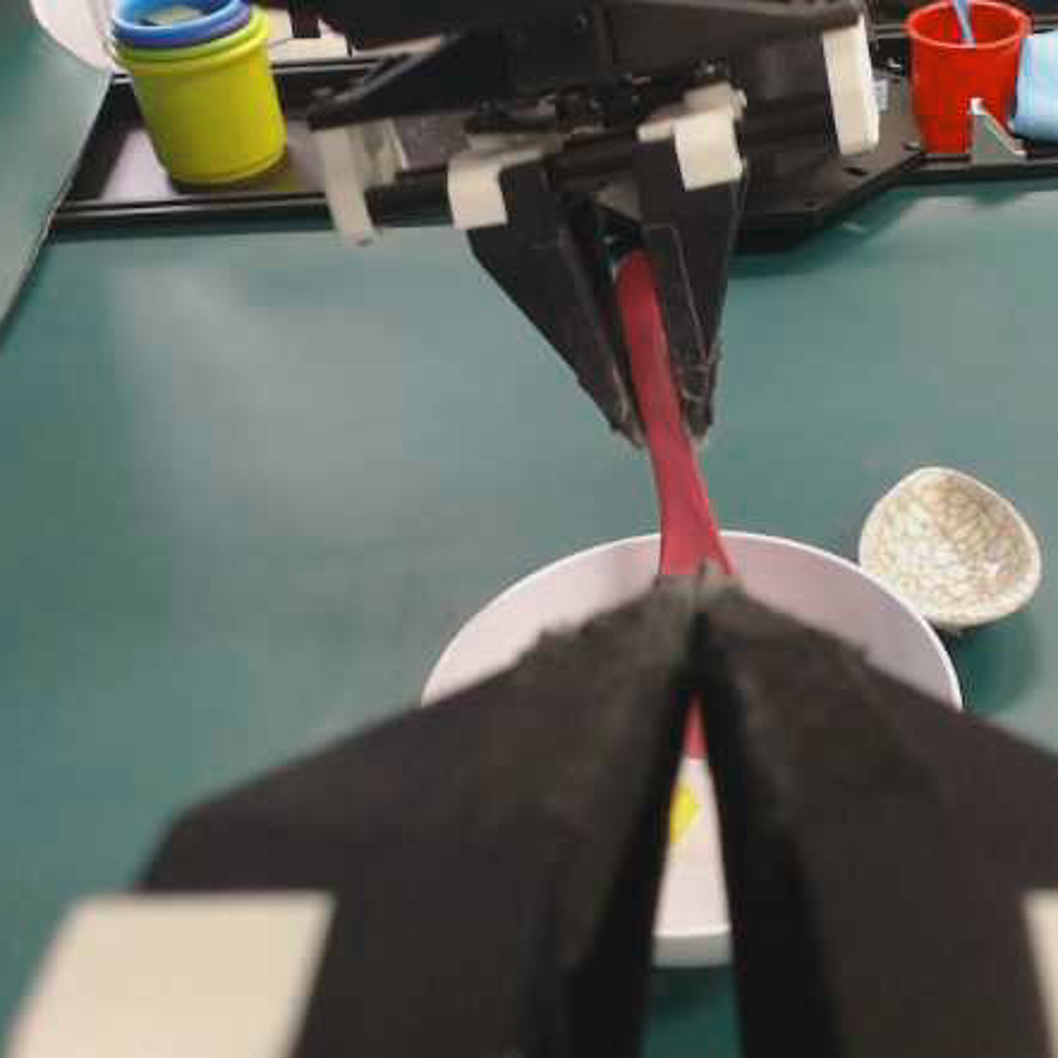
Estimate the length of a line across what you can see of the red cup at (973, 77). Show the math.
Actual span ≈ 5.3 cm
Edge pixels: (910, 77), (1016, 77)
Span in pixels = 1016 - 910 = 106 px
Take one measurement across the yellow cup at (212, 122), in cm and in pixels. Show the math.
Actual span ≈ 7.3 cm
Edge pixels: (193, 45), (227, 182)
Span in pixels = sqrt((227 - 193)^2 + (182 - 45)^2) = 141 px
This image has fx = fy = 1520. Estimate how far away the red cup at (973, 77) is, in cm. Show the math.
Distance = focal length * actual span / span in pixels = 1520 * 5.3 / 106 = 76.0 cm
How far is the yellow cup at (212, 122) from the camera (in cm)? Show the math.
Distance = focal length * actual span / span in pixels = 1520 * 7.3 / 141 = 78.7 cm
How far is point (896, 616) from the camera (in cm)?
45.4
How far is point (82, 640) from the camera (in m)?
0.541
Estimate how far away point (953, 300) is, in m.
0.680
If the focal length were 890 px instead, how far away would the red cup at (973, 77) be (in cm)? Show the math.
Distance = focal length * actual span / span in pixels = 890 * 5.3 / 106 = 44.5 cm
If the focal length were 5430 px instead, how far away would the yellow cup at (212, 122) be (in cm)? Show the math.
Distance = focal length * actual span / span in pixels = 5430 * 7.3 / 141 = 281.1 cm
